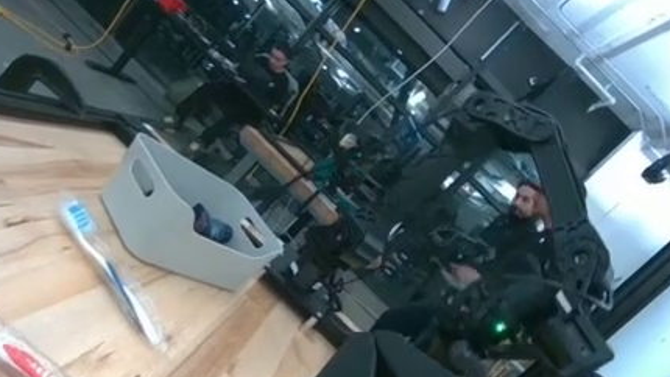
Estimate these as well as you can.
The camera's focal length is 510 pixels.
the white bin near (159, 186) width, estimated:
20.0 cm
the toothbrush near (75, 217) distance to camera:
46.9 cm
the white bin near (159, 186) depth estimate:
51.3 cm
